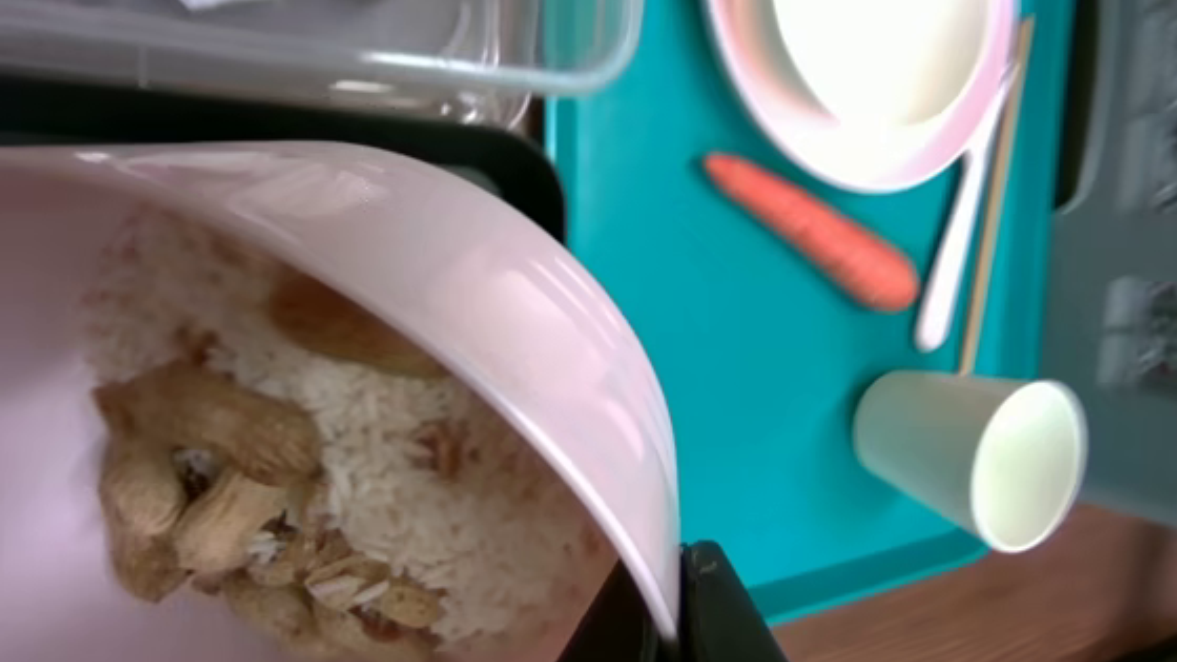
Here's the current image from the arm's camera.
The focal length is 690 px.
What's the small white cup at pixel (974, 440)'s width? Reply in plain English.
I'd estimate 7 cm.
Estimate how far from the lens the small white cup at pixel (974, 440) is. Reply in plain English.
I'd estimate 28 cm.
